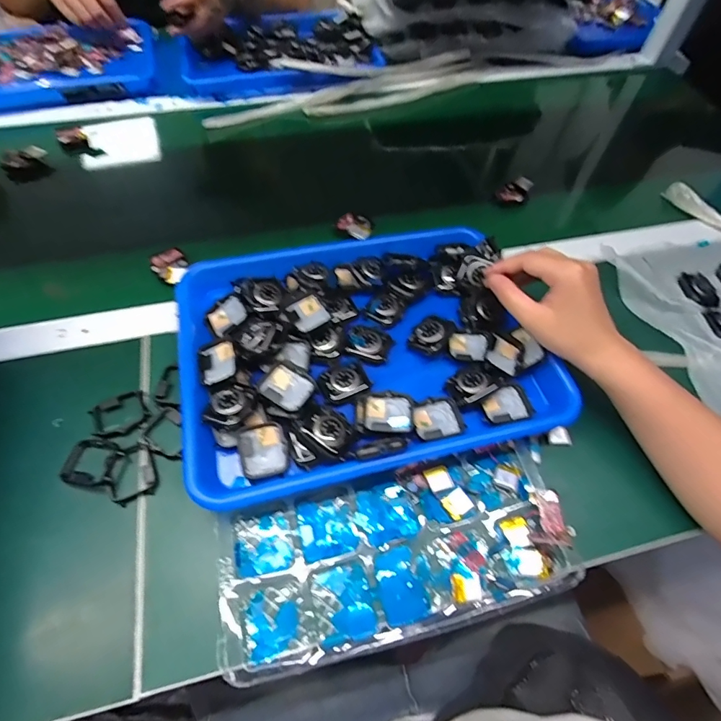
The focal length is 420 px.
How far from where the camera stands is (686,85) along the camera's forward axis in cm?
69.8

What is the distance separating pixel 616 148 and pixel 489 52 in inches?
14.25

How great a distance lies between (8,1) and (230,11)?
433 mm

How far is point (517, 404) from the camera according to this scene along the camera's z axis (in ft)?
1.239

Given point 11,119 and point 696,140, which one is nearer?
point 11,119

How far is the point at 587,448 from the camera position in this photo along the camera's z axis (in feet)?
1.261

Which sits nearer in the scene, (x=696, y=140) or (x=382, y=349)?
(x=382, y=349)

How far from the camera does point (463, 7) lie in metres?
0.693

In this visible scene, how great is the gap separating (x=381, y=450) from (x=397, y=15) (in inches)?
28.15

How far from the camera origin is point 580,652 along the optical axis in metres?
0.382

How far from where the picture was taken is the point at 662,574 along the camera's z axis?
0.627 metres

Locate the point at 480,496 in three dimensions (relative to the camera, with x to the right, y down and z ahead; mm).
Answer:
(99, 112, 349)

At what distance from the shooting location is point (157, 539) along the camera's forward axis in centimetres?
33.5

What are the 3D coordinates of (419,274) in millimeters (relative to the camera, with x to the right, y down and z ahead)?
(62, -90, 445)

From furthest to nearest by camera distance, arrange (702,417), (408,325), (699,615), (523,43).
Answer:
(523,43) > (699,615) > (408,325) > (702,417)

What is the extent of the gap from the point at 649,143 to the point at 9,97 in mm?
1133

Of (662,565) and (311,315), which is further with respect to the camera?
(662,565)

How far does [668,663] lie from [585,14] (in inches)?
44.64

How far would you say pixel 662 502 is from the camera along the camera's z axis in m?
0.352

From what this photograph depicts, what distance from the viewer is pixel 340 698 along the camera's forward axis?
43.6cm

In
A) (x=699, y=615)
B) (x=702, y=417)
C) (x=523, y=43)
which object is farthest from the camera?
(x=523, y=43)

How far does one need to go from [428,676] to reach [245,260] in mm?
475

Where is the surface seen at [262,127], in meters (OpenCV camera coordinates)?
(-0.153, -0.365, 0.666)
